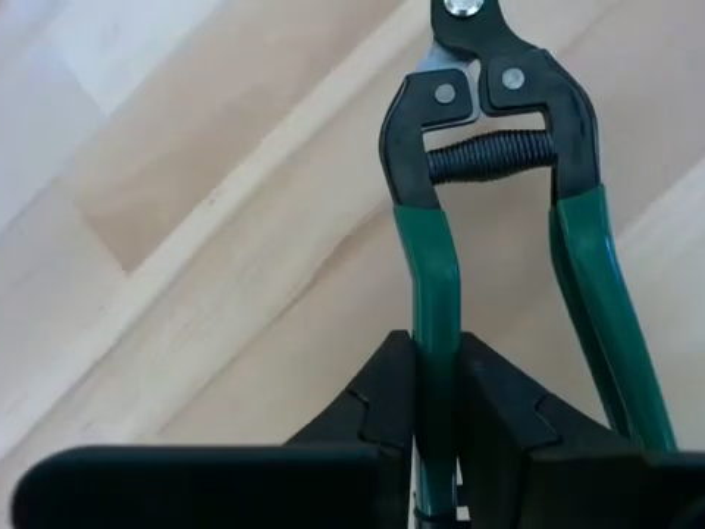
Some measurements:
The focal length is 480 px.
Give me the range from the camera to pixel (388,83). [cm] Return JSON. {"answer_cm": 14.3}
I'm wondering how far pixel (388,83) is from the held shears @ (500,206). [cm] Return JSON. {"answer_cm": 5.0}
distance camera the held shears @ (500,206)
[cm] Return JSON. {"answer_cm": 13.2}
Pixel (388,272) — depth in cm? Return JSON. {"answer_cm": 13.9}
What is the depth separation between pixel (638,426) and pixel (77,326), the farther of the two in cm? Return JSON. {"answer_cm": 7.5}
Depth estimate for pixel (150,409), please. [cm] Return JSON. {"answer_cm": 15.7}
